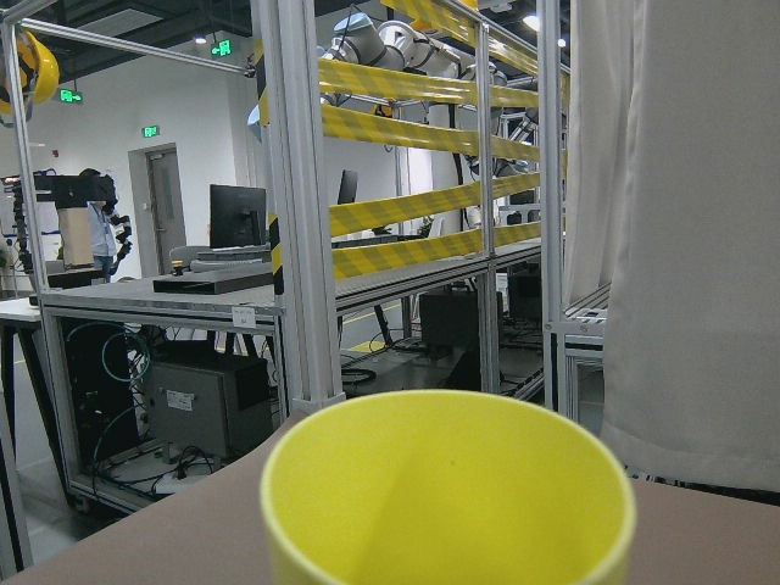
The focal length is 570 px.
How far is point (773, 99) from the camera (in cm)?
75.7
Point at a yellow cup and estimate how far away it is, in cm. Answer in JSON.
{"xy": [418, 486], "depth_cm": 15.5}
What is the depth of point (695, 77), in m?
0.80
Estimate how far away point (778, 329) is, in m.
0.78
